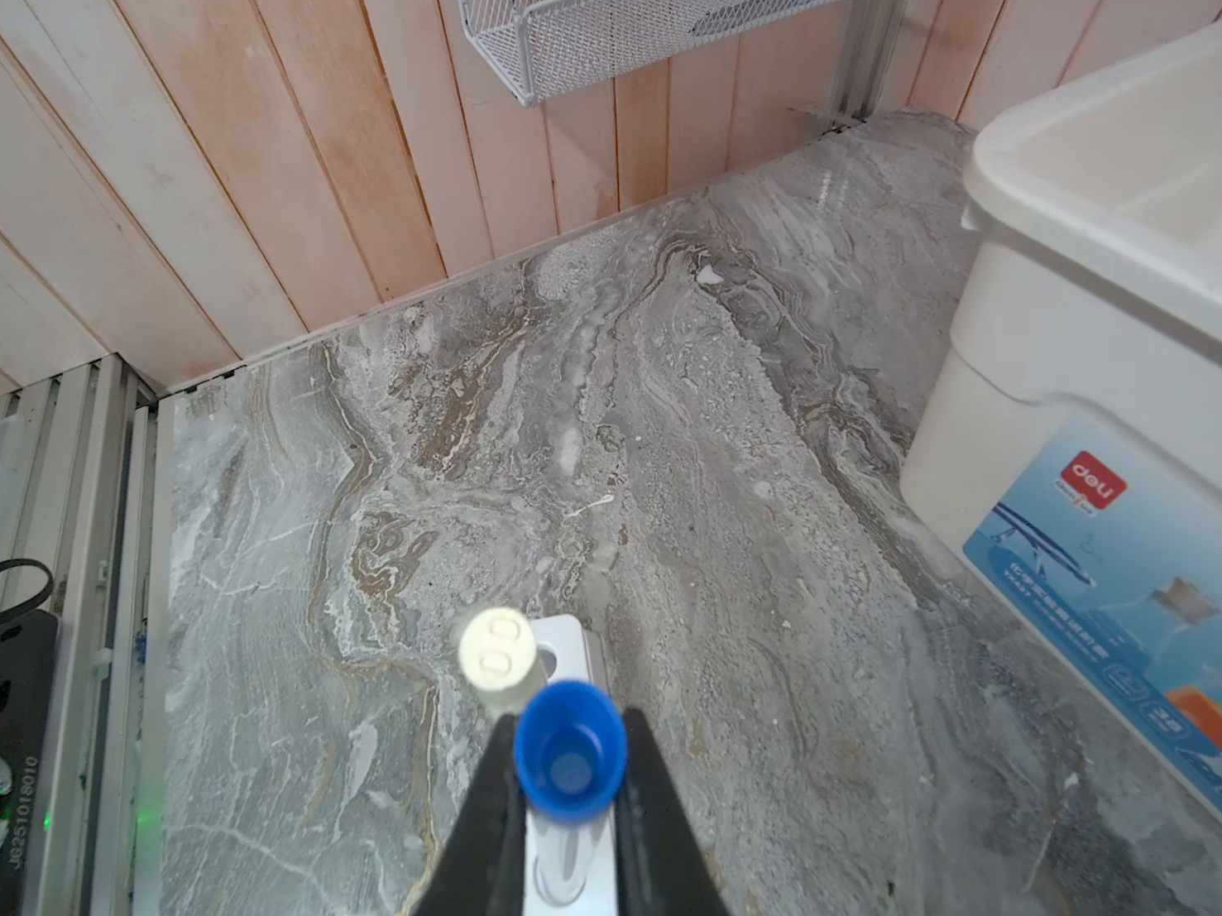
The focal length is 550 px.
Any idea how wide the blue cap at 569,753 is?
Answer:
It measures about 1.5 cm.
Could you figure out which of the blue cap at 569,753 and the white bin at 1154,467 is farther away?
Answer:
The white bin sits farther back.
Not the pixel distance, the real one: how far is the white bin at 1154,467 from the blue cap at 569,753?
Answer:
I'd say 19.6 cm.
